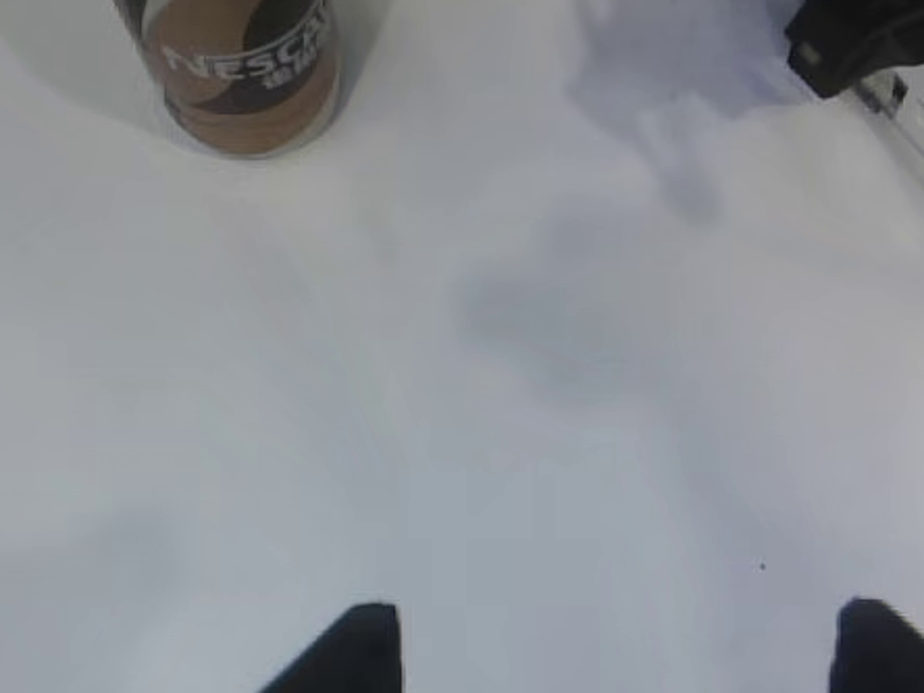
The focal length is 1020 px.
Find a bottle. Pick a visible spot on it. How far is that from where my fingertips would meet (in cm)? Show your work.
Where the fingertips would meet: at (618, 676), depth ≈ 12.0 cm
Bottle: at (227, 17), depth ≈ 26.5 cm
Forward = object depth - fingertip depth = 26.5 - 12.0 = 14.5 cm
Right of the fingertips ≈ -9.7 cm
Down from the fingertips ≈ -13.1 cm
Distance = √(forward² + right² + down²) = √(14.5² + (-9.7)² + (-13.1)²) = 21.8 cm
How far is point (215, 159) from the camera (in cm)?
33.8
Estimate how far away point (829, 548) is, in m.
0.347
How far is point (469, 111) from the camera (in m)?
0.357
